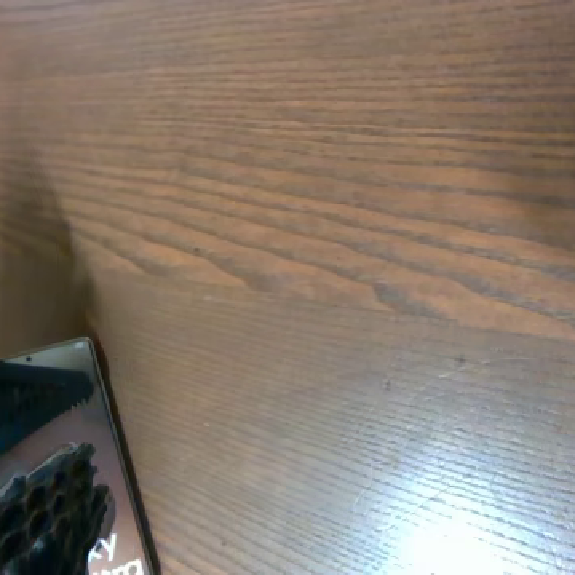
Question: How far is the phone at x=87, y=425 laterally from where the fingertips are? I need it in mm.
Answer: Left 159mm.

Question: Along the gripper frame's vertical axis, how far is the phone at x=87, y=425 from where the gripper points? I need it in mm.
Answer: Down 148mm.

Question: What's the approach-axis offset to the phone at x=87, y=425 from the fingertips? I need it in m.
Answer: 0.191m.

